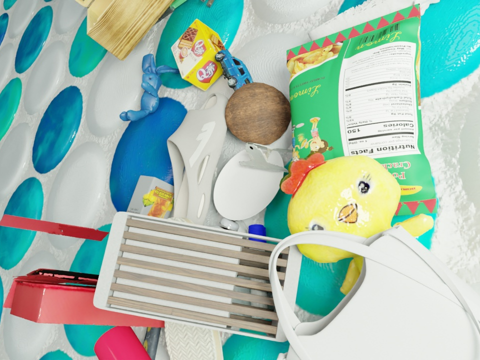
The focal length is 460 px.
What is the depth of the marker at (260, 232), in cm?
67.0
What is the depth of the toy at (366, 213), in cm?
52.3
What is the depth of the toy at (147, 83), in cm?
97.9
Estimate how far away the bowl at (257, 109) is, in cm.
74.0
